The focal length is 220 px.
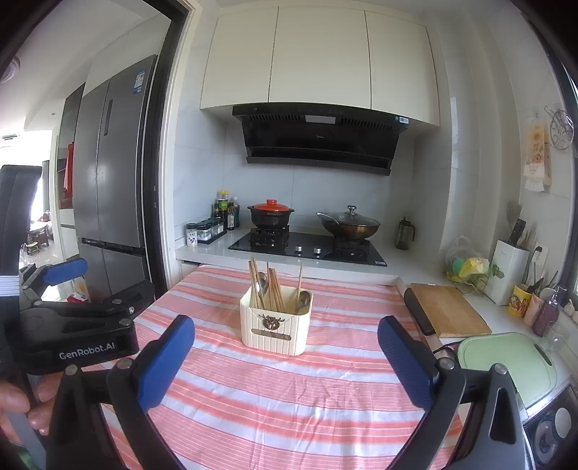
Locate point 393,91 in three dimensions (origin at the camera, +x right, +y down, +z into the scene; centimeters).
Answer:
(52.5, -76.8, 77.7)

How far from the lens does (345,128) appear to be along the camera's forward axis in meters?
1.039

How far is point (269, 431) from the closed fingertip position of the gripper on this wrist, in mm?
330

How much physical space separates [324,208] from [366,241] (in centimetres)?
40.6

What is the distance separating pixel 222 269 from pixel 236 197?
65.5 cm

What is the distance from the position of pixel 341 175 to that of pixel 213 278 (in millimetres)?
976

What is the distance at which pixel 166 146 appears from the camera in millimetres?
778

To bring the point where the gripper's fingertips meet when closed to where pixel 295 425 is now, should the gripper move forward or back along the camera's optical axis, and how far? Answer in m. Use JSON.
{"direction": "forward", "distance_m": 0.181}

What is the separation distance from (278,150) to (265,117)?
9.53 inches

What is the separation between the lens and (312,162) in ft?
4.026

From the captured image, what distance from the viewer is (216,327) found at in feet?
1.875

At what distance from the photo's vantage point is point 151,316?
1.838 feet

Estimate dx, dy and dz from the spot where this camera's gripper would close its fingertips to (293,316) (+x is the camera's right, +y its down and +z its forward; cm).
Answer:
(1.5, 10.5, 32.9)

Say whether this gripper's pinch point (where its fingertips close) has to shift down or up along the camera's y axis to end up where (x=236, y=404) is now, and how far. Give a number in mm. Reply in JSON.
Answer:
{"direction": "down", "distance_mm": 262}

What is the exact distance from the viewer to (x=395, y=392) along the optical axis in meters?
0.366

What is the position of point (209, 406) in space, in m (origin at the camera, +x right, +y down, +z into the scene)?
(-0.145, 0.300, 0.330)

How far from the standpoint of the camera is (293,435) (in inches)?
11.39

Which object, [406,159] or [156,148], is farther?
[406,159]

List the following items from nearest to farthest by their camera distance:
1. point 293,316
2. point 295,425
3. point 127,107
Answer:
1. point 295,425
2. point 293,316
3. point 127,107

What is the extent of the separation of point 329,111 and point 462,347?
3.436 feet

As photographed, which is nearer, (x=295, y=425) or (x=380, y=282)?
(x=295, y=425)

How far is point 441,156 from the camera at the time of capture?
0.822 meters

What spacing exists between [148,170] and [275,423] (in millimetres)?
1021

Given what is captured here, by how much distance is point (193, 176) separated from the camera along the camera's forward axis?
3.456 feet

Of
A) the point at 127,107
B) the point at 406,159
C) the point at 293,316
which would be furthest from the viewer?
the point at 406,159

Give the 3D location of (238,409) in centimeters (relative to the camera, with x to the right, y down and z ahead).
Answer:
(-8.8, 30.1, 33.4)

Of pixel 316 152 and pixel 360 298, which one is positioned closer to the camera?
pixel 360 298
